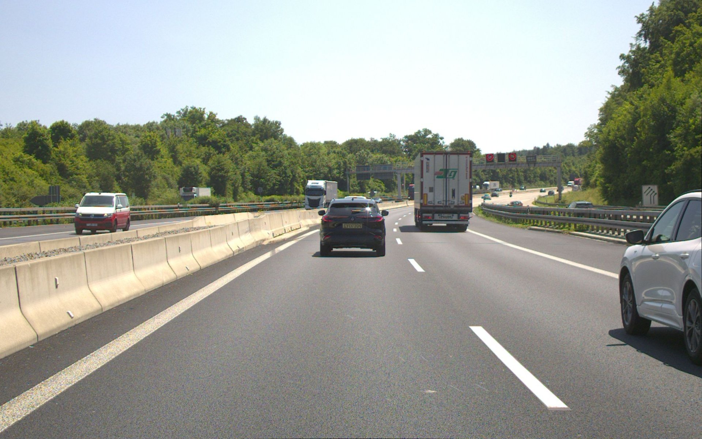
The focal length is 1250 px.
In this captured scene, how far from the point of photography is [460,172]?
2410 inches

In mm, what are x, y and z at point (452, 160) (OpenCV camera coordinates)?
(5076, -2647, 61320)

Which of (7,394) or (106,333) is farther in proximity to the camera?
(106,333)

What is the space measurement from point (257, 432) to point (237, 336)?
6.03m

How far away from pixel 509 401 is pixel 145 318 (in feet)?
24.7

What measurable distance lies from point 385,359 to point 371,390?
6.50 feet

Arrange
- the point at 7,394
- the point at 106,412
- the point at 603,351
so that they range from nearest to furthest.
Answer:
1. the point at 106,412
2. the point at 7,394
3. the point at 603,351

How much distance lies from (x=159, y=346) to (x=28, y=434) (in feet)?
16.5

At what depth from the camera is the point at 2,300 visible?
40.4 feet

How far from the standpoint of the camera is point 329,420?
870 centimetres

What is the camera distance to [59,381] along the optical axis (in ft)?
34.6

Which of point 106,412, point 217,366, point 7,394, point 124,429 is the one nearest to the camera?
point 124,429

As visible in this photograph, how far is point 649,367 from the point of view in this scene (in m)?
12.0

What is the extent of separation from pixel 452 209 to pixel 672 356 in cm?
4965

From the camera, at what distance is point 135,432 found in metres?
8.26

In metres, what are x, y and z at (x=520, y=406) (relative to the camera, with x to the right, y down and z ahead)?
(1.28, 1.42, 9.35)

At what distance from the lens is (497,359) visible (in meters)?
12.2

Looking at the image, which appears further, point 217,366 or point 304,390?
point 217,366

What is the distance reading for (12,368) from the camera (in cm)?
1127

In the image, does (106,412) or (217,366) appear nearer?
(106,412)

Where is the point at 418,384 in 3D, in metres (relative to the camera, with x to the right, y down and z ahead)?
(0.59, 1.42, 10.55)

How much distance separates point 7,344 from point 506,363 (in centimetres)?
475

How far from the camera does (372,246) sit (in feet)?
108
